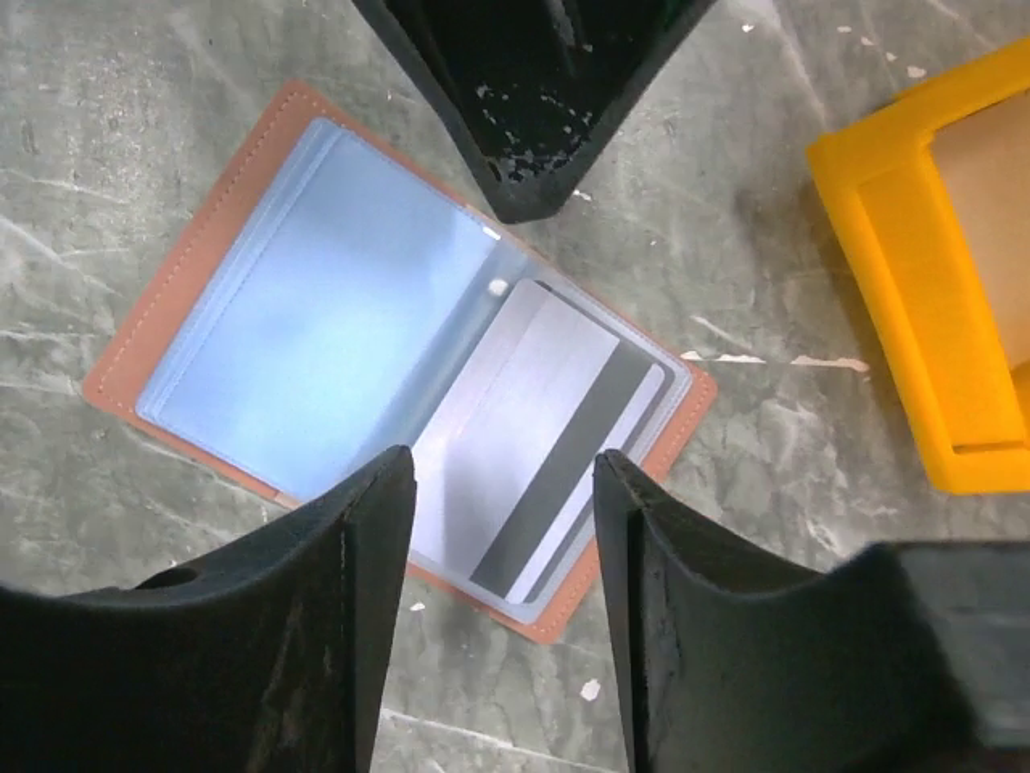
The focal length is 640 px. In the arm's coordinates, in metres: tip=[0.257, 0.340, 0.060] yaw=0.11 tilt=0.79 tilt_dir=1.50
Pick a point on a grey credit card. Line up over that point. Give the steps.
Grey credit card: pixel (552, 390)
Going straight down, the gripper lands at: (488, 418)
Gap right in the picture ≈ 0.021 m
Gap up in the picture ≈ 0.009 m
Picture right, in the arm's axes = (cos(yaw), sin(yaw)) = (cos(0.11), sin(0.11)) = (0.994, 0.110)
Picture up, in the arm's axes = (-sin(yaw), cos(yaw)) = (-0.110, 0.994)
Move = gap right * picture right + gap up * picture up = 0.021 * (0.994, 0.110) + 0.009 * (-0.110, 0.994) = (0.020, 0.011) m
Target = tip + move = (0.257, 0.340) + (0.020, 0.011) = (0.277, 0.351) m
Distance to move = sqrt(0.020^2 + 0.011^2) = 0.023 m
Lined up already (within 0.02 m)? 0.023 >= 0.02, so no
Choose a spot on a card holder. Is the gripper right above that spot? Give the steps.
Card holder: pixel (330, 298)
Going straight down, the gripper lands at: (488, 418)
Gap right in the picture ≈ -0.046 m
Gap up in the picture ≈ 0.037 m
Picture right, in the arm's axes = (cos(yaw), sin(yaw)) = (cos(0.11), sin(0.11)) = (0.994, 0.110)
Picture up, in the arm's axes = (-sin(yaw), cos(yaw)) = (-0.110, 0.994)
Move = gap right * picture right + gap up * picture up = -0.046 * (0.994, 0.110) + 0.037 * (-0.110, 0.994) = (-0.050, 0.032) m
Target = tip + move = (0.257, 0.340) + (-0.050, 0.032) = (0.207, 0.372) m
Distance to move = sqrt((-0.050)^2 + 0.032^2) = 0.059 m
Lined up (within 0.02 m)? 0.059 >= 0.02, so no
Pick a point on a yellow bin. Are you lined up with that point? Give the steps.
Yellow bin: pixel (924, 184)
Going straight down, the gripper lands at: (488, 418)
Gap right in the picture ≈ 0.113 m
Gap up in the picture ≈ 0.069 m
Picture right, in the arm's axes = (cos(yaw), sin(yaw)) = (cos(0.11), sin(0.11)) = (0.994, 0.110)
Picture up, in the arm's axes = (-sin(yaw), cos(yaw)) = (-0.110, 0.994)
Move = gap right * picture right + gap up * picture up = 0.113 * (0.994, 0.110) + 0.069 * (-0.110, 0.994) = (0.105, 0.081) m
Target = tip + move = (0.257, 0.340) + (0.105, 0.081) = (0.362, 0.421) m
Distance to move = sqrt(0.105^2 + 0.081^2) = 0.133 m
Lined up (within 0.02 m)? 0.133 >= 0.02, so no
